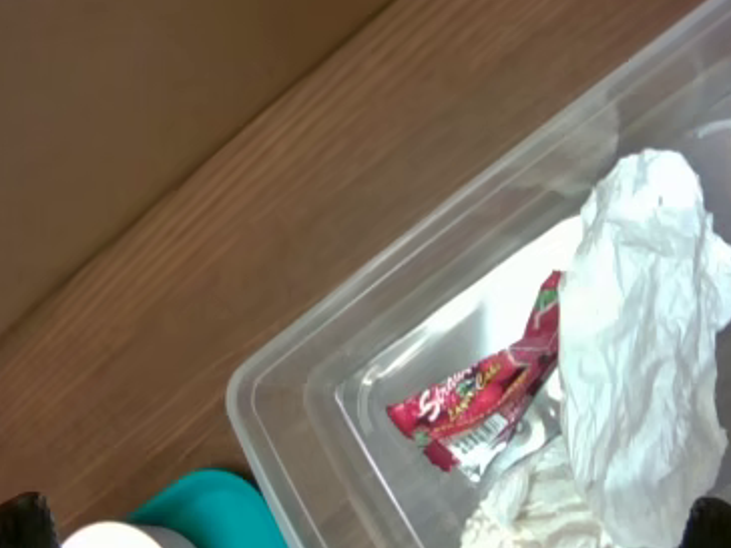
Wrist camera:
(1) Is the part of the teal tray at (213, 508) lost if only the left half of the frame is kept?
Solution: No
(2) If the robot kept only the right half of the image, would the part of the teal tray at (213, 508) still be visible?
Solution: No
